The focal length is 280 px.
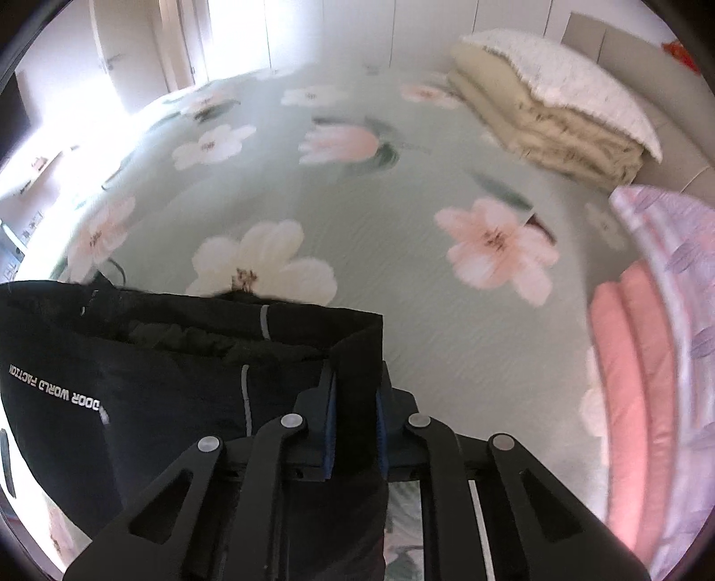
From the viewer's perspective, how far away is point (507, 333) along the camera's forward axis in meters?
0.30

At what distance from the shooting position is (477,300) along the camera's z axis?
1.044 feet

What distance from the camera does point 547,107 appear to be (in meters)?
0.41

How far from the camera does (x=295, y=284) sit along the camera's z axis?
12.55 inches

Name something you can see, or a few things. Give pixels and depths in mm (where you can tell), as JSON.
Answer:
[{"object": "floral bedspread", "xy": [380, 233], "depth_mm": 366}, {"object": "jacket", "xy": [157, 376], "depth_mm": 220}, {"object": "white pillow", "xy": [559, 103]}]

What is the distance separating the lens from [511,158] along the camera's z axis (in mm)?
531

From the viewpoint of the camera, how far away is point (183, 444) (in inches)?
7.61

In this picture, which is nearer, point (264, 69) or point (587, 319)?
point (587, 319)

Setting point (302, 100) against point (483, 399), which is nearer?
point (483, 399)

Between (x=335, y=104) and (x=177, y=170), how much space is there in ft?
1.40

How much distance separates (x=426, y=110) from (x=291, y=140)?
0.40m

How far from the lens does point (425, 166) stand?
1.509ft

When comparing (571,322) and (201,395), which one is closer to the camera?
(201,395)

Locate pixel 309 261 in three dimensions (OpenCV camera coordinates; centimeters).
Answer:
(-6.1, -4.3, 33.6)

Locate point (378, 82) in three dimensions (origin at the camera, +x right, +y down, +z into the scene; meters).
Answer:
(0.067, -0.715, 0.722)

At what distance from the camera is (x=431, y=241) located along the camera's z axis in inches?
14.31

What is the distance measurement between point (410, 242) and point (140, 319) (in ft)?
1.17

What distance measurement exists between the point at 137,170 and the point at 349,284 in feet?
2.11
